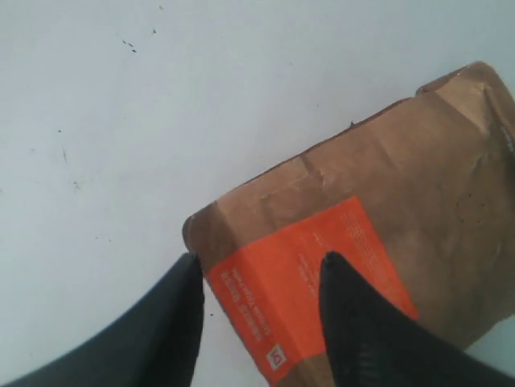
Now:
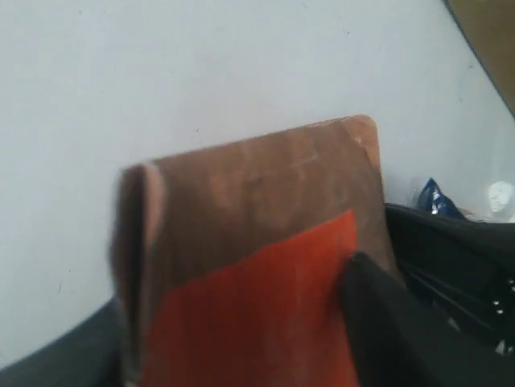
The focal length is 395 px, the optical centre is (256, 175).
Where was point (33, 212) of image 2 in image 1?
[203, 183]
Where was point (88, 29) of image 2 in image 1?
[216, 47]
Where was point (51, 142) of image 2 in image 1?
[206, 133]
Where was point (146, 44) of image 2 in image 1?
[258, 47]
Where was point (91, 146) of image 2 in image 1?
[232, 132]
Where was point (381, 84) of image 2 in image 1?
[485, 24]
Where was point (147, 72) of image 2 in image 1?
[262, 68]
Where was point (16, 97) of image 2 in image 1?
[180, 107]
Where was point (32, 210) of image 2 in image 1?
[202, 182]
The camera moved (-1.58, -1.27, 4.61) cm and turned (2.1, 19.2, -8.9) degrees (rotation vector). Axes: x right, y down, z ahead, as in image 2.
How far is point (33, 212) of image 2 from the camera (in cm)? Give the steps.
In image 1: (203, 183)
Lens distortion: small
With the camera's turn undone = (203, 183) rotated by (-2.1, -19.2, 8.9) degrees = (55, 179)
Parallax in y = 179 - 212 = -33 px
Pixels from centre = 179 - 175 = 4 px
Depth = (focal length * move down - pixels from centre * move ahead) / parallax = (395 * (-1.27) - 4 * 4.61) / (-33) = (-501.65 - 18.44) / (-33) = -520.09 / (-33) = 15.8 cm
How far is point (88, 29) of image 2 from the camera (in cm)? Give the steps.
In image 1: (216, 47)
Lens distortion: small
With the camera's turn undone = (216, 47) rotated by (-2.1, -19.2, 8.9) degrees = (96, 37)
Parallax in x = 96 - 88 = 8 px, too small to triangulate
Depth: about 17.9 cm
